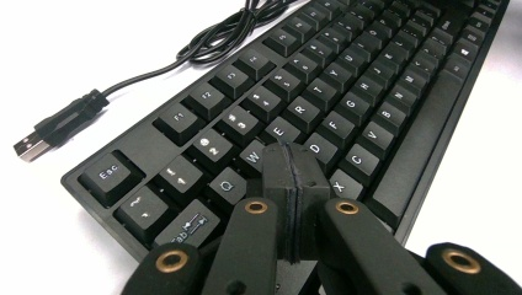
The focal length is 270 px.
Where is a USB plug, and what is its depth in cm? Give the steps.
Pixel: (69, 121)
Endpoints: (54, 114), (69, 138)
Apparent span = sqrt((69 - 54)^2 + (138 - 114)^2) = 28 px
Real span: about 1.3 cm
Depth = focal length * real span / apparent span = 270 * 1.3 / 28 = 12.5 cm
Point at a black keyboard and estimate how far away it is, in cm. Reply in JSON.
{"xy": [349, 84], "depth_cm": 16.0}
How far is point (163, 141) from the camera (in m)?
0.122
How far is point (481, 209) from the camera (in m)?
0.144
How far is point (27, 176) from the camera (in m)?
0.124
